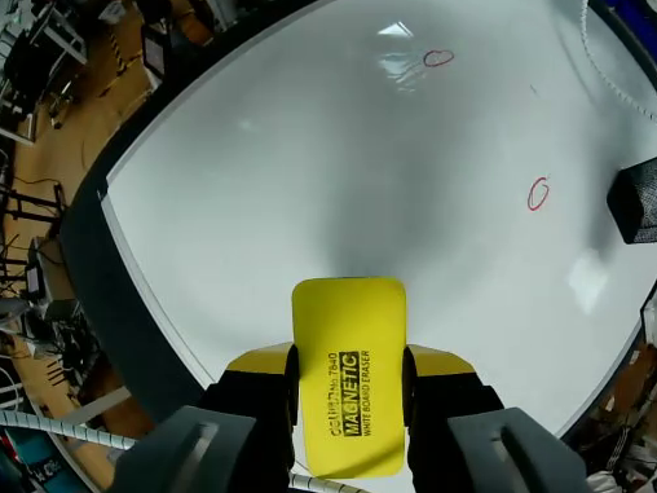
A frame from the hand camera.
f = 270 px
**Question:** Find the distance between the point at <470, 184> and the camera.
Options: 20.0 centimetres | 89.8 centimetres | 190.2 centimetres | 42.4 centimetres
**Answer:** 20.0 centimetres

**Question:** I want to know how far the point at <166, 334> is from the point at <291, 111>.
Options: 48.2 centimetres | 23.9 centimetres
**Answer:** 23.9 centimetres

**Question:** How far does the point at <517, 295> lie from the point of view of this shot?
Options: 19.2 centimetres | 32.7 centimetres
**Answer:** 19.2 centimetres

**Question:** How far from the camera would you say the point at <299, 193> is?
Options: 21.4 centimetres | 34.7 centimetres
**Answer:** 21.4 centimetres

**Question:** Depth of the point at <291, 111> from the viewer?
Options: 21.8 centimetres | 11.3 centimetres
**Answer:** 21.8 centimetres

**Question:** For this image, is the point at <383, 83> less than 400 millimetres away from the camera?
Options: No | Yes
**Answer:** Yes

